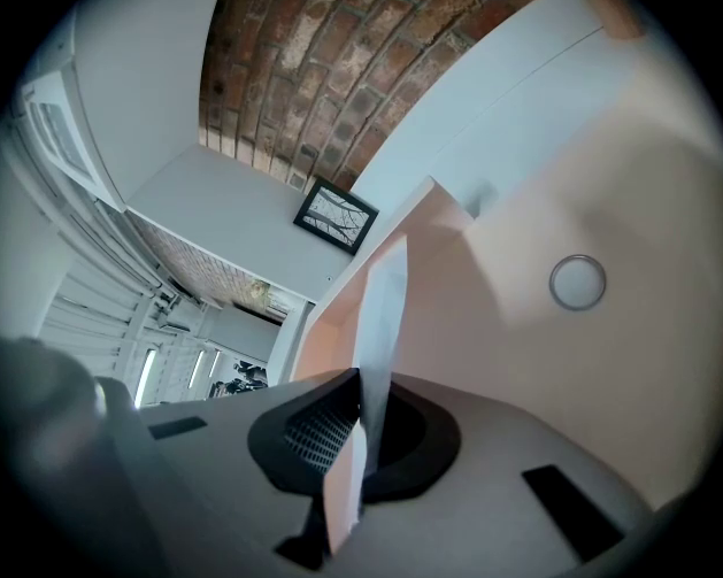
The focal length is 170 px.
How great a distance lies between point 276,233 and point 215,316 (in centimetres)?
325.9

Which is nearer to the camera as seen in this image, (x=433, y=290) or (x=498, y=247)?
(x=498, y=247)

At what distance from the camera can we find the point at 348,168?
0.378m

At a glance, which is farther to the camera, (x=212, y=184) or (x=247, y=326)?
(x=247, y=326)

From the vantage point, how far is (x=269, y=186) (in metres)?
0.345

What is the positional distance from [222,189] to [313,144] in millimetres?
233

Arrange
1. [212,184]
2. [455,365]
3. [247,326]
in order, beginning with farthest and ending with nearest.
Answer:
[247,326] → [212,184] → [455,365]

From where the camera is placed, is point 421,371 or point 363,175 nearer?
point 421,371

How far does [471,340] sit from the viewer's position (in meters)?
0.094

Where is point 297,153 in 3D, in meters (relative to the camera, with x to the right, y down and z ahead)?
(-0.164, -0.346, 0.358)

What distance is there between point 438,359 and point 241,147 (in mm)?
634

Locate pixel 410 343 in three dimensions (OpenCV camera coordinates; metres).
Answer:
(0.041, 0.045, 0.139)

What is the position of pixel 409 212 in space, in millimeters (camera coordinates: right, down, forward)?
(32, -50, 105)

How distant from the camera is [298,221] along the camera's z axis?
1.129 feet

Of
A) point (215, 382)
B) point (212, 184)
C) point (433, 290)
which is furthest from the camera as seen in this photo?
point (215, 382)

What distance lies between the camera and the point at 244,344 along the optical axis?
1872 millimetres

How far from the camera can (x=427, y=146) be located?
23.6cm

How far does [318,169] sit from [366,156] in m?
0.132

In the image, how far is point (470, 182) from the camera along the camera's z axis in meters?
0.145

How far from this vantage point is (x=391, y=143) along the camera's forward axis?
9.78 inches

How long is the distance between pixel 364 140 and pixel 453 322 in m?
0.407

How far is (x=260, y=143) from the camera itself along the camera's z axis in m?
0.333

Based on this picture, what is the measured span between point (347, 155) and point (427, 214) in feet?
1.197
